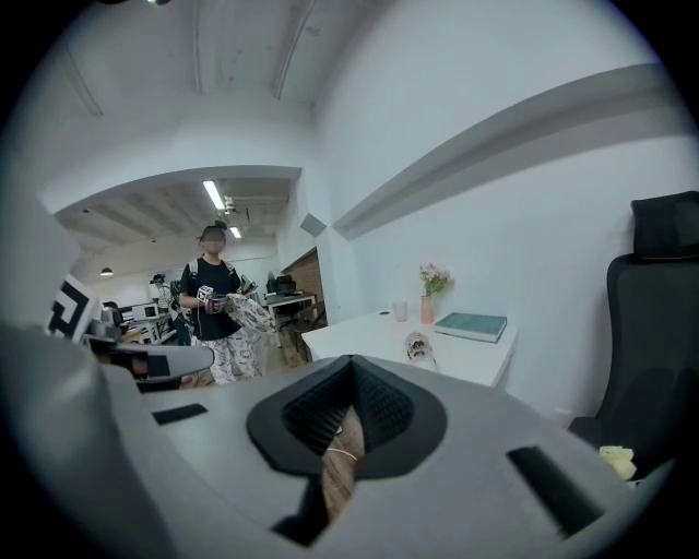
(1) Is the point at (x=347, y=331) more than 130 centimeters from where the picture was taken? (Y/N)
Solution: N
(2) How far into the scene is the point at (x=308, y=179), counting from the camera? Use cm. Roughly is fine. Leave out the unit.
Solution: 137
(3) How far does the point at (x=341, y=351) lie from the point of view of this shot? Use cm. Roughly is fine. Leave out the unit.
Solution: 61
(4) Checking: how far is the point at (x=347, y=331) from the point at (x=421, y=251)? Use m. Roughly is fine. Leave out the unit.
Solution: 0.57
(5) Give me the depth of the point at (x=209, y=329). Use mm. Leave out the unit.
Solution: 939
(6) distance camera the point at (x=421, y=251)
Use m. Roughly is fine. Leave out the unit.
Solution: 0.83
